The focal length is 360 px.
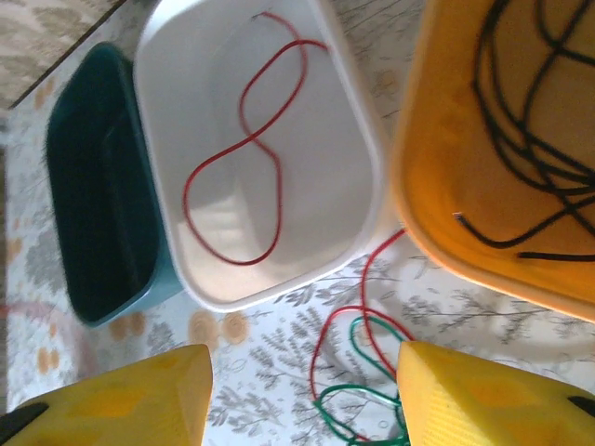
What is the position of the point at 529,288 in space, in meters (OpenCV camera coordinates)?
(0.084, 0.024, 0.131)

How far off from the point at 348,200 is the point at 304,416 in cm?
16.0

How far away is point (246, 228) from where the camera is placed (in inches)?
11.71

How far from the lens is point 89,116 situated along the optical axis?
1.305 ft

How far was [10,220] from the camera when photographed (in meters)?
0.62

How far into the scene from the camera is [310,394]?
26.0cm

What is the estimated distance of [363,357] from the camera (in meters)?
0.24

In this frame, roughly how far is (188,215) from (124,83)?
129 mm

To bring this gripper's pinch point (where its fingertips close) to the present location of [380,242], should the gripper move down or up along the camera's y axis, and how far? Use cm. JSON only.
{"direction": "up", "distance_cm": 2.3}

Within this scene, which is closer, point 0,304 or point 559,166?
point 559,166

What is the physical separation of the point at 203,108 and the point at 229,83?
33 mm

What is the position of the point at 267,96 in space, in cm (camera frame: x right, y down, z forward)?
(-2.7, -10.2, 29.3)

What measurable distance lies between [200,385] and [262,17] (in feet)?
0.98

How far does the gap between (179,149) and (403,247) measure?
188 mm

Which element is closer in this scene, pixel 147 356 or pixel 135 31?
pixel 147 356

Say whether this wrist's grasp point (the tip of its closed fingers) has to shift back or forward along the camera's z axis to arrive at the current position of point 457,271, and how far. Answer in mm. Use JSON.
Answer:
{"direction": "forward", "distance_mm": 53}

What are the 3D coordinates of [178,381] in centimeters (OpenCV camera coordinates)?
(-2.4, 3.1, 7.1)

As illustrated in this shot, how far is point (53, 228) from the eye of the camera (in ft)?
1.71

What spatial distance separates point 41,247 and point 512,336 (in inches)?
24.20

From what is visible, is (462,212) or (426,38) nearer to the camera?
(426,38)

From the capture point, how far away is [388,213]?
171 mm

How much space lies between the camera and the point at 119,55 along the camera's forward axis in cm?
30.8

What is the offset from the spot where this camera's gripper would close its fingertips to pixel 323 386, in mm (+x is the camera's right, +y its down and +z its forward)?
(15, 80, 161)

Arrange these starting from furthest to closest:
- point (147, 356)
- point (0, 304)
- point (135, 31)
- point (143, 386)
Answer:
point (0, 304) > point (135, 31) > point (147, 356) > point (143, 386)

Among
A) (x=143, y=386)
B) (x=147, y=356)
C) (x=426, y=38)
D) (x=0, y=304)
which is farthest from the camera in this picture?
(x=0, y=304)

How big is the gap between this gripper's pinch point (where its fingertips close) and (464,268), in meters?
0.08

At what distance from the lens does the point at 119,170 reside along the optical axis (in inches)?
16.29
